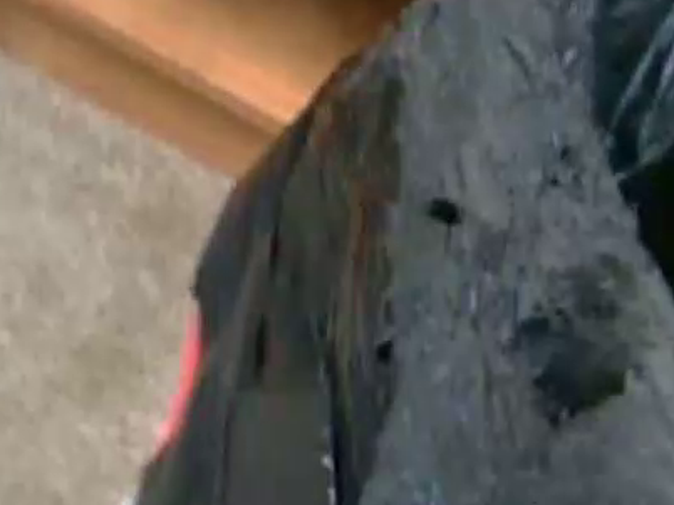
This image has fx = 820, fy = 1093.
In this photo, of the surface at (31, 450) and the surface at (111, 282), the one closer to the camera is the surface at (31, 450).
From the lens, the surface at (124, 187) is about 654mm away.
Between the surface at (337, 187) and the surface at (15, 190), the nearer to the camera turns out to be the surface at (337, 187).
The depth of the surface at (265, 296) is 136mm.
